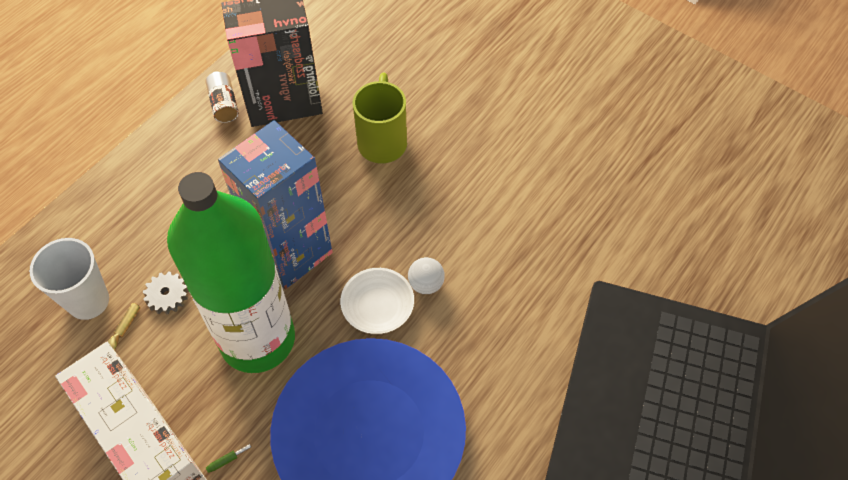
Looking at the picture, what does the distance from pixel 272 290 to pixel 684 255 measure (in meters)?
0.503

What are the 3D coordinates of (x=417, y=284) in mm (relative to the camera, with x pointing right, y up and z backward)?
(-7, -51, -1017)

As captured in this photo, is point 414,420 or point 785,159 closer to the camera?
point 414,420

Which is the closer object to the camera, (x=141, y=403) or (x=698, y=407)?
(x=141, y=403)

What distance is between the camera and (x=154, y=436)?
86.1cm

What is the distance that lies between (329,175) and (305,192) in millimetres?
199

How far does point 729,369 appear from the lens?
0.982 m

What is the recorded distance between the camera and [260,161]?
2.952 ft

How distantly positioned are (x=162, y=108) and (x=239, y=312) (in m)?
0.441

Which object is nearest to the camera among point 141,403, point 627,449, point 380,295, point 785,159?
point 141,403

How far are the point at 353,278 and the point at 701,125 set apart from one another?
1.668 ft

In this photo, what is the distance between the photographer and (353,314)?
3.358 ft

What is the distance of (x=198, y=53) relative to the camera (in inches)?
85.22

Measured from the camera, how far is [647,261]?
3.498 ft

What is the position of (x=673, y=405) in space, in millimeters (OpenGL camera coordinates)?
(271, -180, -961)

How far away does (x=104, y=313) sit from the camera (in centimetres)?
103.3

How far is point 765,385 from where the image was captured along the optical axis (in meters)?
0.959
